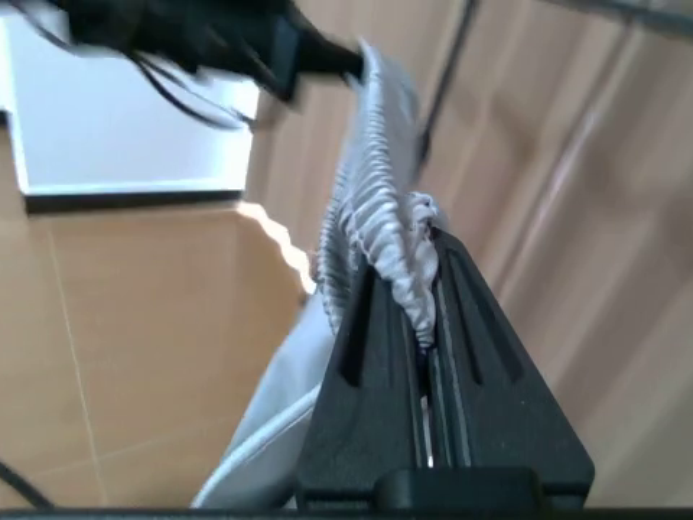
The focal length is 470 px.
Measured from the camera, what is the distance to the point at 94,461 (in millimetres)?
1072

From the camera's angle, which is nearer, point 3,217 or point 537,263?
point 537,263

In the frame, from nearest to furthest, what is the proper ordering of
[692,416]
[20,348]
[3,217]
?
[692,416] < [20,348] < [3,217]

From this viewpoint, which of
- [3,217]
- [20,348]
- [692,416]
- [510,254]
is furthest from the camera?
[3,217]

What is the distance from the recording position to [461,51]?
3.098 ft

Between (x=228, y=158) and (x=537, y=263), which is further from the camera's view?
(x=228, y=158)

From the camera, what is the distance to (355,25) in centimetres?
119.4

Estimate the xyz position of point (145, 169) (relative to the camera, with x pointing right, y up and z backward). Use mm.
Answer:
(-835, 377, -2021)

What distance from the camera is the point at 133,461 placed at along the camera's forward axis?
3.541 feet

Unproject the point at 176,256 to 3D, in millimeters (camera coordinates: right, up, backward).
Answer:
(-583, 11, -1673)

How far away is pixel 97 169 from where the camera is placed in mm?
1939

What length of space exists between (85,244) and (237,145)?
76.4 cm

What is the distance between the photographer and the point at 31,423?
1.13m

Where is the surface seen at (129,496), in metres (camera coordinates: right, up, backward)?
(-0.457, -0.500, -1.017)

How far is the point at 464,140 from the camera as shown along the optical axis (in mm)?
1006

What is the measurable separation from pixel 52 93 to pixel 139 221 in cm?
52.1

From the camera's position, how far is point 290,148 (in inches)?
61.48

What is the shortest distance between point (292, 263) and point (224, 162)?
703 millimetres

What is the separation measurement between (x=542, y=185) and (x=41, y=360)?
129.2cm

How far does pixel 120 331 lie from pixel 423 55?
43.18 inches

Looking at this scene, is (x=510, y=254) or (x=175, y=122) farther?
(x=175, y=122)

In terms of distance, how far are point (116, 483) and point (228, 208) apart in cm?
116.5

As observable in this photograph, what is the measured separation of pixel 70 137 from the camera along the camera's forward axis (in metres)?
1.82
